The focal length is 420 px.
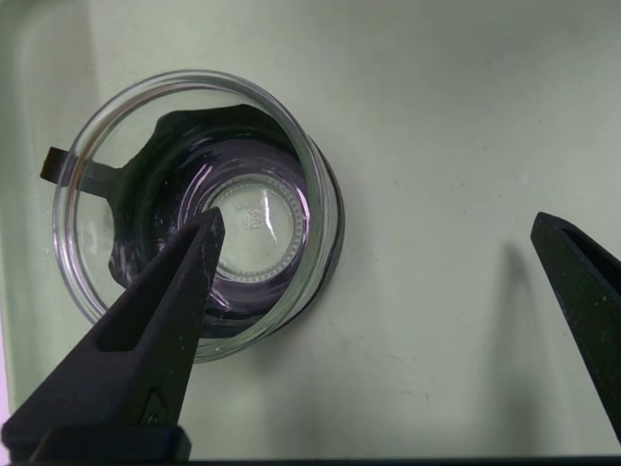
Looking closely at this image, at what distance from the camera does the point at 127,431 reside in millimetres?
62

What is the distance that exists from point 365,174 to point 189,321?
0.083m

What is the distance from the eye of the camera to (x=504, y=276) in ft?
0.445

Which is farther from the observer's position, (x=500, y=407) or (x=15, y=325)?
(x=15, y=325)

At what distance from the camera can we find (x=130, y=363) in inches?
2.92

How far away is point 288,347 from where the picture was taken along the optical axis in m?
0.152

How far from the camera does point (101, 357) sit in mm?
75

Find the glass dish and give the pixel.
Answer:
(196, 206)

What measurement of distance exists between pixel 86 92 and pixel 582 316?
19.8cm

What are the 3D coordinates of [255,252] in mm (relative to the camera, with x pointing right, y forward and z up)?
(-20, 158, -7)

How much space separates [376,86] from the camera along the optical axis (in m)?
0.152

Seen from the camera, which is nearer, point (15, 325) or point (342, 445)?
point (342, 445)

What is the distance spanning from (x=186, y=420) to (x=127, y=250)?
0.069 m

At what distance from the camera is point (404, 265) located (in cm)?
14.4

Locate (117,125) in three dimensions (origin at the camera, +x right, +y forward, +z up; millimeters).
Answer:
(-54, 123, 30)

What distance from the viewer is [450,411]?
0.137m

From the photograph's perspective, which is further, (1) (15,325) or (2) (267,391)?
(1) (15,325)

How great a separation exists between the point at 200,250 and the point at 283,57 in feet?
0.306
